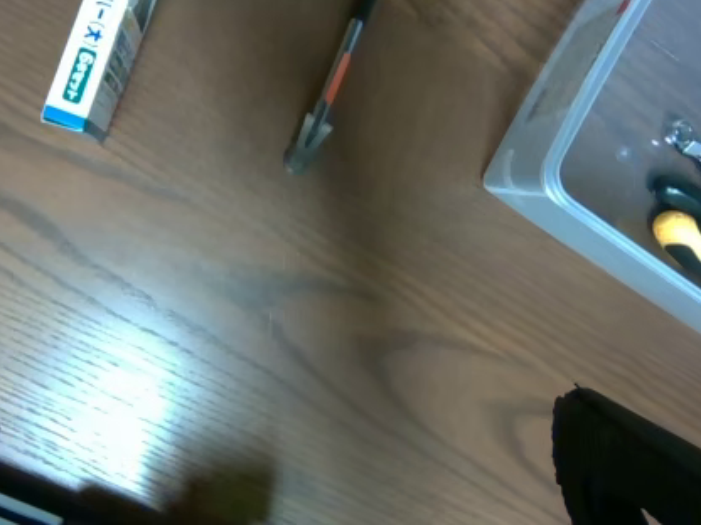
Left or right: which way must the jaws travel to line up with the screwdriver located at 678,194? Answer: right
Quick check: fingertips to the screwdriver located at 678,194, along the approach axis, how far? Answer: 11.4 inches
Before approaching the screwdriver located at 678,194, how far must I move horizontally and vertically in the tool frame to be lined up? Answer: 11.1 inches to the right, 3.2 inches down
